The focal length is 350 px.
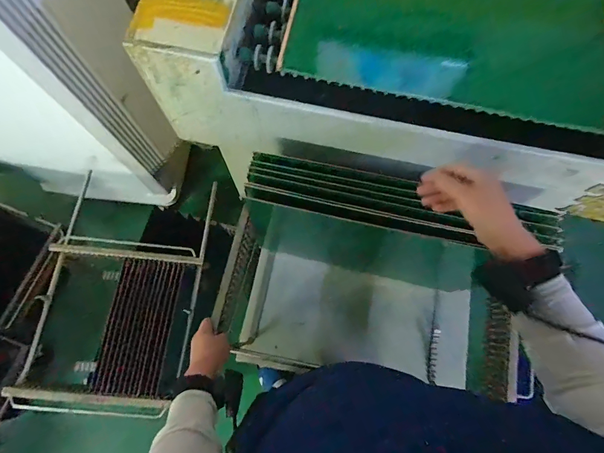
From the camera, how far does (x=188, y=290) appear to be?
964 mm

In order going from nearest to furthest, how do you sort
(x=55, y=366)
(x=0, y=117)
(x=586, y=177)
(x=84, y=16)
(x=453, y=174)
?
1. (x=453, y=174)
2. (x=586, y=177)
3. (x=84, y=16)
4. (x=55, y=366)
5. (x=0, y=117)

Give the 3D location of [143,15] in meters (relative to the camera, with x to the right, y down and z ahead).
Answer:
(-0.238, -0.317, 0.520)

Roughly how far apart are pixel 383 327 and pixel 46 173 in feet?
4.774

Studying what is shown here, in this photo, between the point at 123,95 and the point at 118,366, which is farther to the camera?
the point at 123,95

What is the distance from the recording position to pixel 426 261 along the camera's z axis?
3.165 ft

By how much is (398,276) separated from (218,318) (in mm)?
548

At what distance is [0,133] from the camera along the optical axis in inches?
49.58

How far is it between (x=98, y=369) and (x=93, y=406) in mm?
84

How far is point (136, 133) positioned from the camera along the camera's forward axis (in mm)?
1125

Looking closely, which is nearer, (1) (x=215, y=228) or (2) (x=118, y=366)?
(2) (x=118, y=366)

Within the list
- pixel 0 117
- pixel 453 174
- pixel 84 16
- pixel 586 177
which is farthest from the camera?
pixel 0 117

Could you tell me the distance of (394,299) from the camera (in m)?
0.962

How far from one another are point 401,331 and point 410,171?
1.708ft

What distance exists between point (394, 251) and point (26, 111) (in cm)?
141.3

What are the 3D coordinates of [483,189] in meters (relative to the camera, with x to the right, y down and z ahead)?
(0.251, -0.051, 0.480)

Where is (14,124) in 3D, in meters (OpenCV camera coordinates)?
(-1.060, -0.376, 1.280)

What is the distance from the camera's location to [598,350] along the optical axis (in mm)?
396

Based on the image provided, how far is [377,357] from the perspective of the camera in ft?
3.079

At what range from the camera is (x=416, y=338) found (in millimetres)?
944

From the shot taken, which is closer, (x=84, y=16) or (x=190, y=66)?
(x=190, y=66)

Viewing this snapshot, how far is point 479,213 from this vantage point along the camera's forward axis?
483 mm

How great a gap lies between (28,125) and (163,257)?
879 mm
